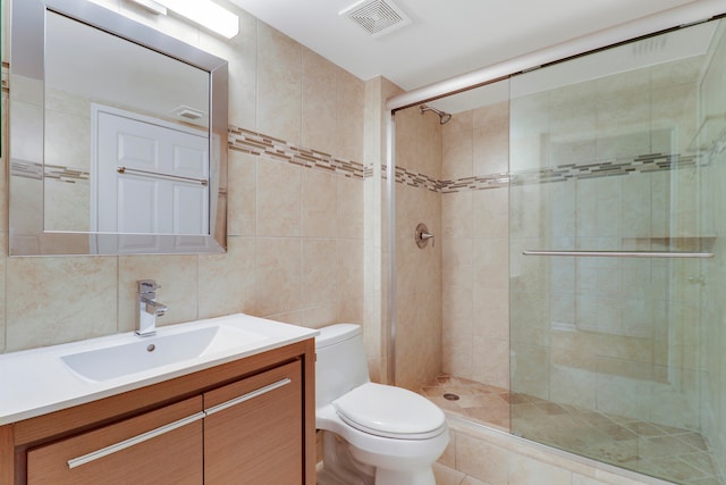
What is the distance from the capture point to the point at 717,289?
1394mm

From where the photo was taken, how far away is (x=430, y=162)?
2.71 metres

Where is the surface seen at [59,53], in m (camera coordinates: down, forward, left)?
(-0.57, 1.09, 0.91)

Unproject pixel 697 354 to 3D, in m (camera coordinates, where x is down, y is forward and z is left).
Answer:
(0.45, 1.45, -1.34)

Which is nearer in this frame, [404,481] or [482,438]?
[404,481]

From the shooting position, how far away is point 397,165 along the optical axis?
2332 mm

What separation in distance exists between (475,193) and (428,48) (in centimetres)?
116

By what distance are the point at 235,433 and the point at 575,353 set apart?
5.11 ft

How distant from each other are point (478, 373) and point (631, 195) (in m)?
1.63

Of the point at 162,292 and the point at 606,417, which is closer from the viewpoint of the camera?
the point at 162,292

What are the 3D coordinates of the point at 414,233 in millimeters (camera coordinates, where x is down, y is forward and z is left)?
(-62, 2488, -355)

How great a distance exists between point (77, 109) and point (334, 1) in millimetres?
1040

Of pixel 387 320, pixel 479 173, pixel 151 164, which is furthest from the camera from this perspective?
pixel 479 173

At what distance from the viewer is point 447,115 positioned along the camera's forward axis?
2752 mm

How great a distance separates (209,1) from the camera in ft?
4.35

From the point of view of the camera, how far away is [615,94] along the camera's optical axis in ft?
5.22

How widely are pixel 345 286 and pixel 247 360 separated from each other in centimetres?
107

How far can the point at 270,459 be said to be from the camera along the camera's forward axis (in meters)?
1.07

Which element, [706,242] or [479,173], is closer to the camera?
[706,242]

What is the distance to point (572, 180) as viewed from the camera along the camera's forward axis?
1.68m

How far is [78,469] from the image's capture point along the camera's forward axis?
2.37 feet

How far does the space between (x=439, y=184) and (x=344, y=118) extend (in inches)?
42.2

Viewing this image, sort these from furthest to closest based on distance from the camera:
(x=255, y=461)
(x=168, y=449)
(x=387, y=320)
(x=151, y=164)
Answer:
1. (x=387, y=320)
2. (x=151, y=164)
3. (x=255, y=461)
4. (x=168, y=449)
